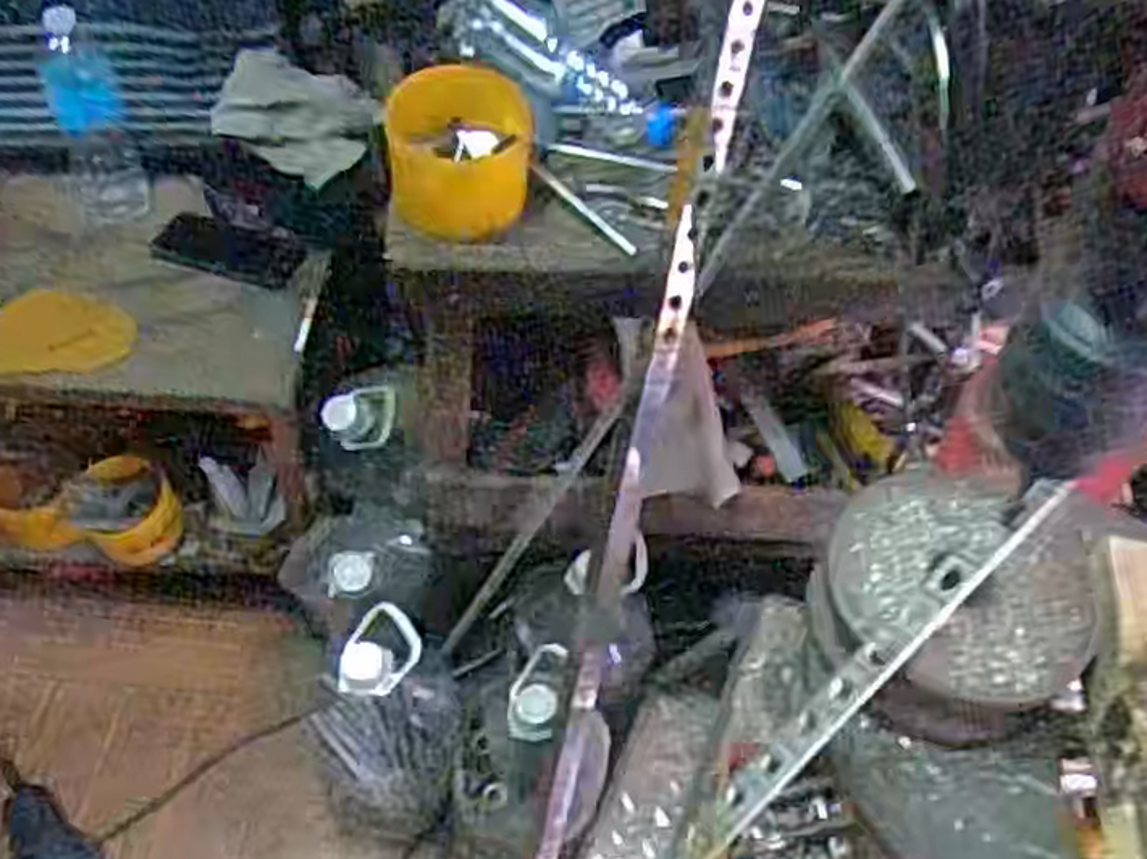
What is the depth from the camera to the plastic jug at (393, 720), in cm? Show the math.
Edges: (399, 606), (360, 832)
Physical size across the view ~ 26.4 cm
Size in the image = sqrt((399 - 360)**2 + (832 - 606)**2) = 229 px
Focal length ~ 1100 px
Depth = focal length * physical size / size in the image = 1100 * 26.4 / 229 = 126.8 cm
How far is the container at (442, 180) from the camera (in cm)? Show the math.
Edges: (460, 64), (460, 242)
Physical size across the view ~ 14.3 cm
Size in the image = 242 - 64 = 178 px
Depth = focal length * physical size / size in the image = 1100 * 14.3 / 178 = 88.4 cm
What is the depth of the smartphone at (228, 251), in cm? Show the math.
Edges: (159, 232), (298, 268)
Physical size across the view ~ 17.6 cm
Size in the image = sqrt((298 - 159)**2 + (268 - 232)**2) = 144 px
Depth = focal length * physical size / size in the image = 1100 * 17.6 / 144 = 134.4 cm
